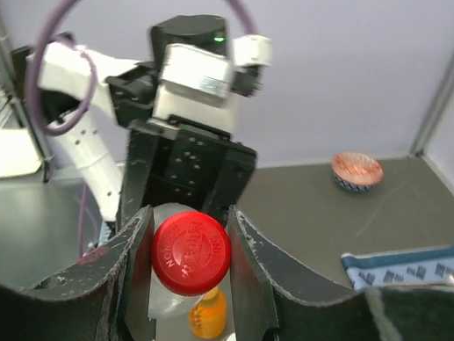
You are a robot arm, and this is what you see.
Q: Were both items moved onto the same ray from the camera without changing their distances, which would be the occluded one, the orange bottle at column 206, row 316 or the red cap at column 190, row 248?
A) the red cap
B) the orange bottle
A: B) the orange bottle
Q: Sweeping a ruler's edge bottom-to-top across the picture, which object does it meet first, the red cap at column 190, row 248 or the orange bottle at column 206, row 316?
A) the red cap
B) the orange bottle
A: B) the orange bottle
